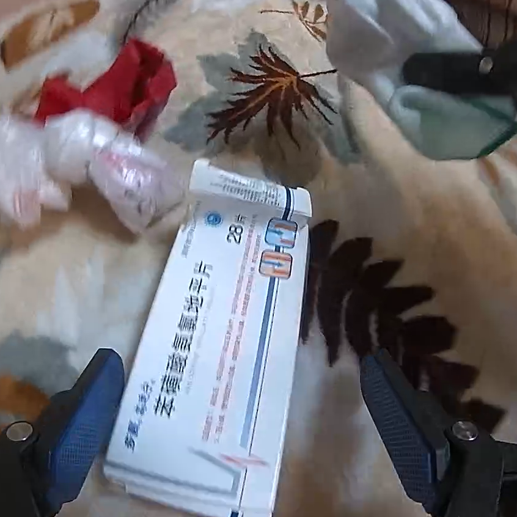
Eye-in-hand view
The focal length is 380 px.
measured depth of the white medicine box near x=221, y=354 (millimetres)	125
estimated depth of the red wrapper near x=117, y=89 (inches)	7
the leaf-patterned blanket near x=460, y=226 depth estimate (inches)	7
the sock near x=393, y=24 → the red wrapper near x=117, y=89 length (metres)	0.13
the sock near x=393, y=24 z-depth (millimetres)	125
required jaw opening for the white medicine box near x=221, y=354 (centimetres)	5
